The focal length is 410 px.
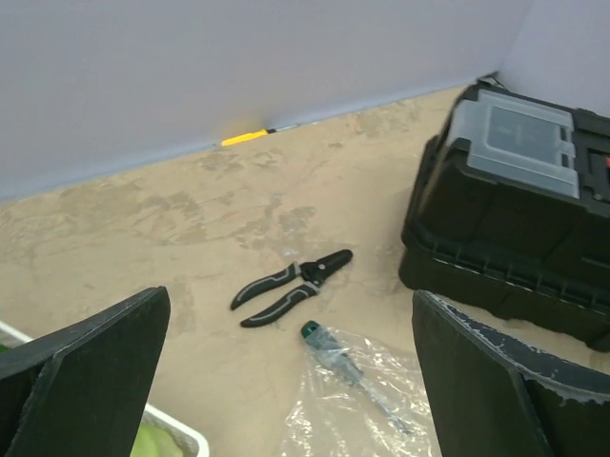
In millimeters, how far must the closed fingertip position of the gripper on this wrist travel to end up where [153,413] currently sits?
270

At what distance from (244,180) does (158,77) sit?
188mm

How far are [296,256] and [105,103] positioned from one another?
0.341 meters

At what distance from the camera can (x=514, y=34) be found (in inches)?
33.17

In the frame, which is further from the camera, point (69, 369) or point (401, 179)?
point (401, 179)

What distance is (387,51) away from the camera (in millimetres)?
728

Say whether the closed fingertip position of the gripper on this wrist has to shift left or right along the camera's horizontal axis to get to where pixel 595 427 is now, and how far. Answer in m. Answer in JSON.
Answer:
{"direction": "right", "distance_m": 0.045}

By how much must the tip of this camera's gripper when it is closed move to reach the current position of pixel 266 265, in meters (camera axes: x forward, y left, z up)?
(0.400, 0.046, -0.024)

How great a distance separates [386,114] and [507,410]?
747 millimetres

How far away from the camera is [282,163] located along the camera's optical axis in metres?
0.671

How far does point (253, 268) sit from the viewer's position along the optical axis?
1.779ft

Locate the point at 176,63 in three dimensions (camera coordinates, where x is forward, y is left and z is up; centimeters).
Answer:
(57.3, 17.9, 23.0)

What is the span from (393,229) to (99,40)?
459 mm

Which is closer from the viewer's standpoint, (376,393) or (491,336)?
(491,336)

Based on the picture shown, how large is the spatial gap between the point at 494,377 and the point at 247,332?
16.88 inches

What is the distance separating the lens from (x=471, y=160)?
391 millimetres

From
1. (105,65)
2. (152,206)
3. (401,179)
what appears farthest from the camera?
(401,179)

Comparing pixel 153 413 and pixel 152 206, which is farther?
pixel 152 206

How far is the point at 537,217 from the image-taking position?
0.386m

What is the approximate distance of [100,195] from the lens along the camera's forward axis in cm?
60.3

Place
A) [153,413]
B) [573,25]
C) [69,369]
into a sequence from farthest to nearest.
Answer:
[573,25] > [153,413] > [69,369]

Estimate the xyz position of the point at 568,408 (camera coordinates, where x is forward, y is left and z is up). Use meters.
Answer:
(0.060, -0.039, -0.027)

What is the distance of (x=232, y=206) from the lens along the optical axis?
23.92 inches

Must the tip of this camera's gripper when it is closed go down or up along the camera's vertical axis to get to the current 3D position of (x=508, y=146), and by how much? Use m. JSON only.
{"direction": "up", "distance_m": 0.108}

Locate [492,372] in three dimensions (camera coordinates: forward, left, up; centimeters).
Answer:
(8.4, -3.8, -3.0)

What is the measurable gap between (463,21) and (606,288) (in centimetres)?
56.3

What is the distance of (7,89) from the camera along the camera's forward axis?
50.3cm
